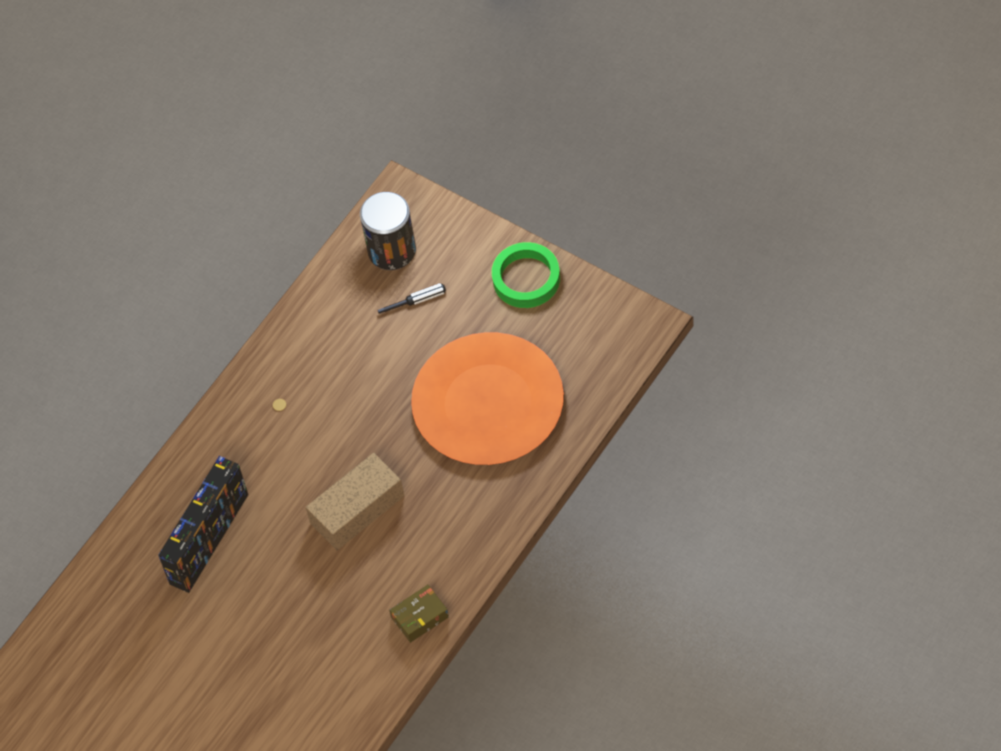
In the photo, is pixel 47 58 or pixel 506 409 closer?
pixel 506 409

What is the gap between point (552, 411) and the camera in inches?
169.19

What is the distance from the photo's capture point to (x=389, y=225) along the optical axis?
14.329ft

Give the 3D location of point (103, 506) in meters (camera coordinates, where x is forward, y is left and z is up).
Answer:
(5.377, 0.723, -0.238)

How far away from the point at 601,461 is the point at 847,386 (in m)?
0.472

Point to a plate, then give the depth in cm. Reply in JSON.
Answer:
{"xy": [487, 398], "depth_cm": 432.9}

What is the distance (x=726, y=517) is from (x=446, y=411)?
3.547 ft

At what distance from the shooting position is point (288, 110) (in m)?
5.792

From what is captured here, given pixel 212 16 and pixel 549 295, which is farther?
pixel 212 16

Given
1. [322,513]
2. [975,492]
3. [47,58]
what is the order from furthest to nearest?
[47,58]
[975,492]
[322,513]

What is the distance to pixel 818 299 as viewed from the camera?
5.484 m

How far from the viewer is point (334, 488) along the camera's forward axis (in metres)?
4.218

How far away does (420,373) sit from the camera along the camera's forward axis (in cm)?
434.4

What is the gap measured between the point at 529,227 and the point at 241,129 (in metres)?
0.618

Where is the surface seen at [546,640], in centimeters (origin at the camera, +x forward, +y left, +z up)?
(517.5, -8.1, -46.4)

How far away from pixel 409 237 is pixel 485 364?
8.97 inches

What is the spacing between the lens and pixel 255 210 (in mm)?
5678

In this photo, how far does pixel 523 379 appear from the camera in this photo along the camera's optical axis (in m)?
4.341
